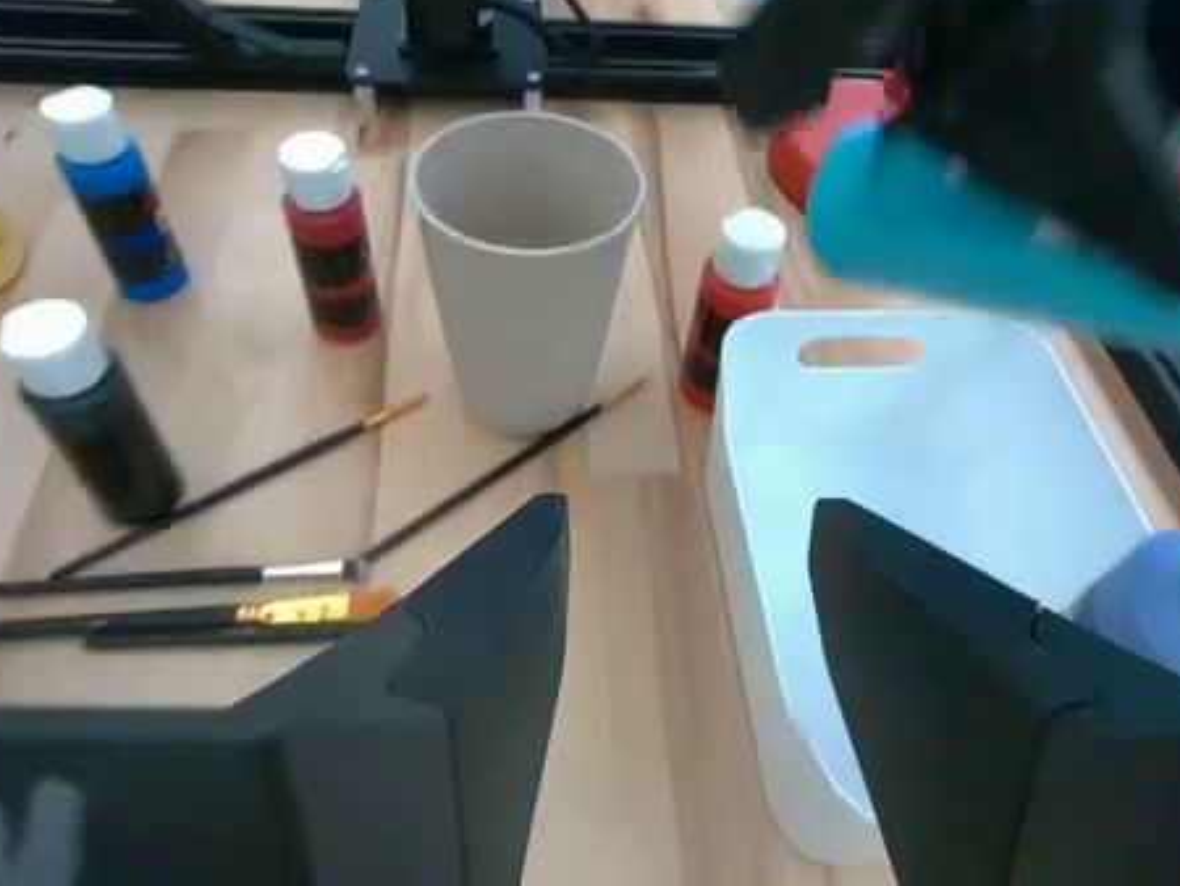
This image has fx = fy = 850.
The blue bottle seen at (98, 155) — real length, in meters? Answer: 0.100
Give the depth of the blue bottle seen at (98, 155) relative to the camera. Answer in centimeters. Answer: 36.2
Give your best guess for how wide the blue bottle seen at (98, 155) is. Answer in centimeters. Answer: 3.2
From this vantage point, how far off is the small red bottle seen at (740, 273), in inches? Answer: 13.8
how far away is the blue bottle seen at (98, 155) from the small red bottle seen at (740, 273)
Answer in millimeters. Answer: 280
